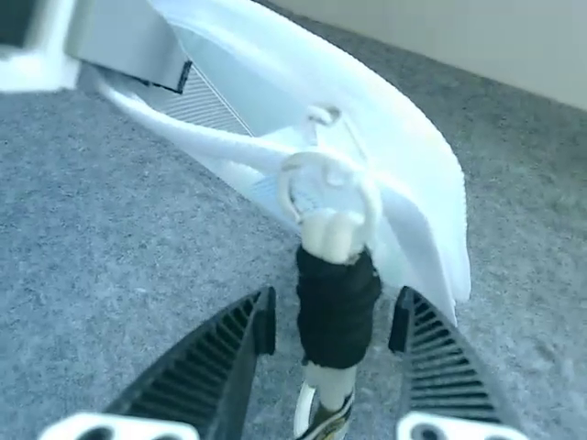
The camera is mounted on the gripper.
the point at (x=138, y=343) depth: 263 millimetres
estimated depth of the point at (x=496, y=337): 250 millimetres
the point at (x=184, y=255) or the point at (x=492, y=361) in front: The point at (x=492, y=361)
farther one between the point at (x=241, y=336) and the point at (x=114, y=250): The point at (x=114, y=250)
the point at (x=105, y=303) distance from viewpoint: 284 millimetres
